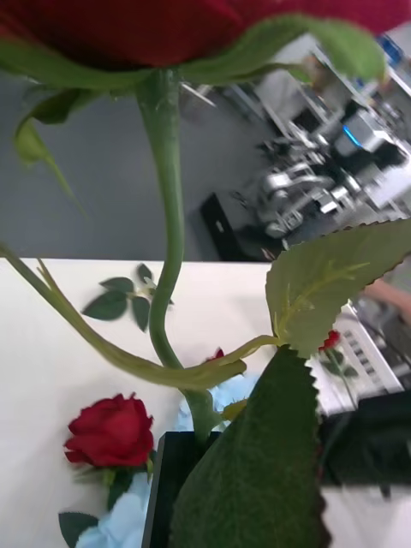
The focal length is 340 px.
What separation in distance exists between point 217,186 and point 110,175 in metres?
1.248

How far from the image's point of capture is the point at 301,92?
5028 millimetres

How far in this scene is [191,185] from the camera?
2705 mm

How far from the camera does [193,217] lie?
2.447 metres

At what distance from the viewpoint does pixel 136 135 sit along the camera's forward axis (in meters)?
2.566

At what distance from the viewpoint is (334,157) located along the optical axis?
2.140m

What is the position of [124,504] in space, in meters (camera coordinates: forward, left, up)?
(0.289, 0.069, -0.201)

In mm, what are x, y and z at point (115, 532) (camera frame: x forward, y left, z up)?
(280, 75, -218)

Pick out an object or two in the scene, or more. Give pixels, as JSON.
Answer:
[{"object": "rose", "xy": [197, 26]}]

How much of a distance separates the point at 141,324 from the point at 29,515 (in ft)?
0.857

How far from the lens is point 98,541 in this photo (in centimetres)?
28.1

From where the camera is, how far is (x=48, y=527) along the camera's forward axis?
299mm

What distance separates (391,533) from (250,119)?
574.6cm

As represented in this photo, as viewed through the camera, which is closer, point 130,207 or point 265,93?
point 130,207

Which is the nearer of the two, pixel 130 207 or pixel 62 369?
pixel 62 369

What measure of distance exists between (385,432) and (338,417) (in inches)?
2.11

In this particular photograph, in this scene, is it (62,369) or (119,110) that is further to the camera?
(119,110)

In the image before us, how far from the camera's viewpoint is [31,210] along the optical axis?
1.493 metres
